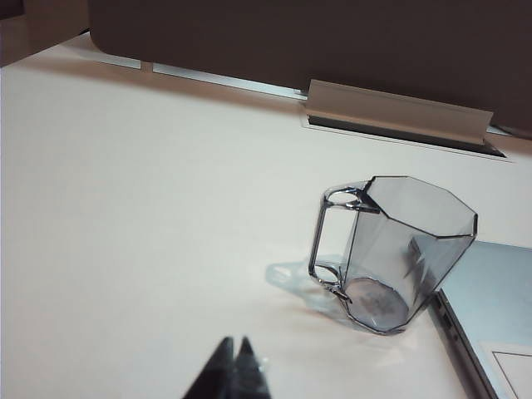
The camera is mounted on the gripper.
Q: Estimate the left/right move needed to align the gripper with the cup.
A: Right by 0.095 metres
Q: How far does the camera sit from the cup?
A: 0.259 metres
